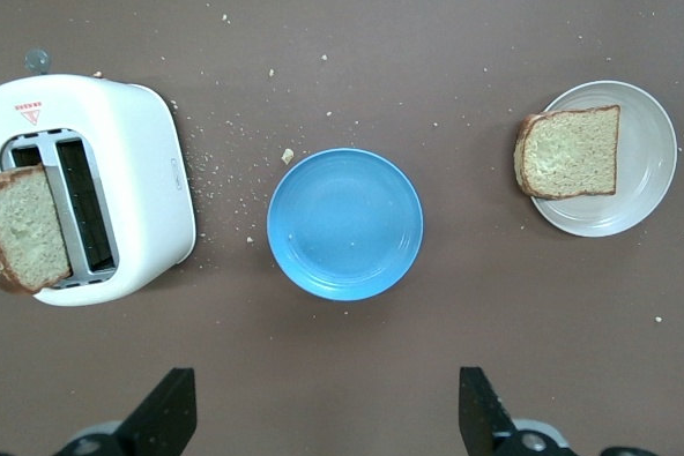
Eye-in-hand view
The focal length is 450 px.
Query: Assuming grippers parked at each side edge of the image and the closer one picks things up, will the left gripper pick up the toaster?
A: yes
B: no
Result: A
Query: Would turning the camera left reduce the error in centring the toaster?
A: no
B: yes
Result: B
